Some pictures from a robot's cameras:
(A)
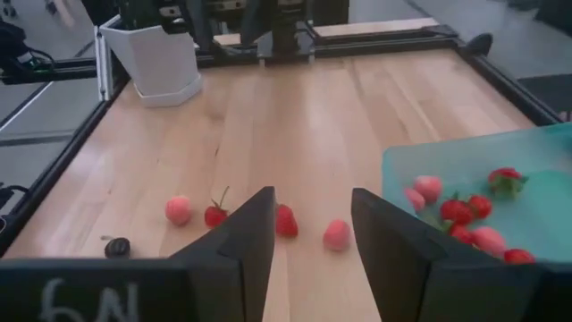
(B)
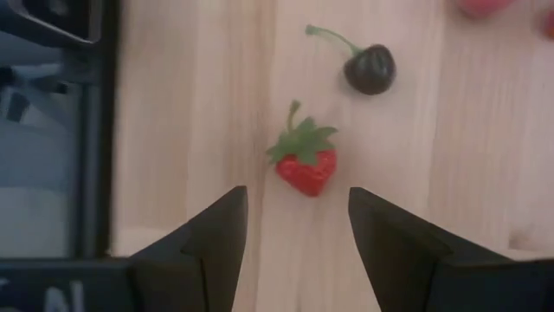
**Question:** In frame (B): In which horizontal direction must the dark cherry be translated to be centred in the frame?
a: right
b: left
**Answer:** b

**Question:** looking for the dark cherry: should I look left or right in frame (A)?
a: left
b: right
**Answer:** a

